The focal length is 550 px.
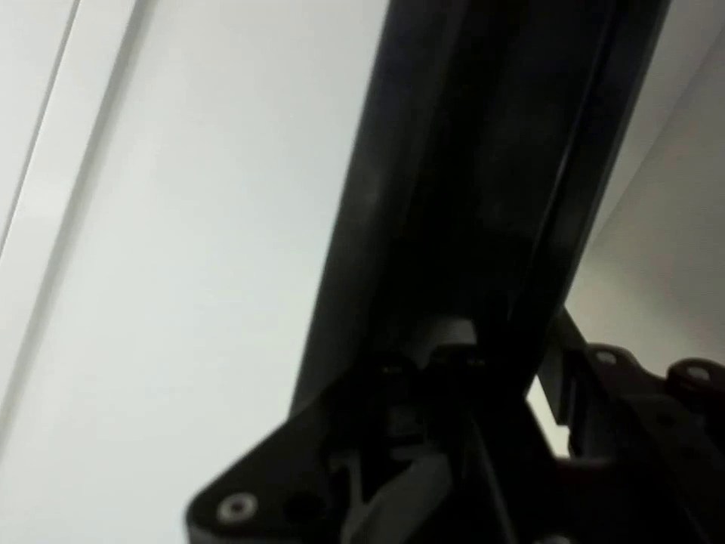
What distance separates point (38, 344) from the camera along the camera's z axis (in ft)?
2.412

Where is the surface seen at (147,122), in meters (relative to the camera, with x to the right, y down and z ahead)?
(-0.231, -0.162, 0.626)

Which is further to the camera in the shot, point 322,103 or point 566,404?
point 322,103

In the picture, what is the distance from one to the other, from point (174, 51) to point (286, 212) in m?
0.199

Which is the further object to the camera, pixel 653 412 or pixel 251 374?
pixel 251 374

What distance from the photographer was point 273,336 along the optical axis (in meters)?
0.702

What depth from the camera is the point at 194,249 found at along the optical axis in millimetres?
677

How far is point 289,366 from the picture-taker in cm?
71.8

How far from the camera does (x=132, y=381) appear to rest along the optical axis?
74.9cm

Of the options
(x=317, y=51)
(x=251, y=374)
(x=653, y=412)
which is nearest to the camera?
(x=653, y=412)

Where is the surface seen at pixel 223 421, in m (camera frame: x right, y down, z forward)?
(-0.184, 0.200, 0.760)

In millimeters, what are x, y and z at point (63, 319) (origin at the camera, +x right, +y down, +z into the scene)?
(-365, 58, 721)

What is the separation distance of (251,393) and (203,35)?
0.428 metres

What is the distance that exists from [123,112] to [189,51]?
0.336ft

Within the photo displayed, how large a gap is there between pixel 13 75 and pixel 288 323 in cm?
38.7

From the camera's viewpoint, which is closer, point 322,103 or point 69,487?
point 322,103

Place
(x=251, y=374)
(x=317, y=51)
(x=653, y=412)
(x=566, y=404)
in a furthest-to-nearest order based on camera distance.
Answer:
(x=251, y=374)
(x=317, y=51)
(x=566, y=404)
(x=653, y=412)

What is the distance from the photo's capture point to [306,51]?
0.576 metres

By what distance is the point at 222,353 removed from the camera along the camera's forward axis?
0.724 meters

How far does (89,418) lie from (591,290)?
0.674 metres

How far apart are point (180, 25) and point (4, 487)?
671mm

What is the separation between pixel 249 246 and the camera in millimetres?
667

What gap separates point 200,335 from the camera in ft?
2.355
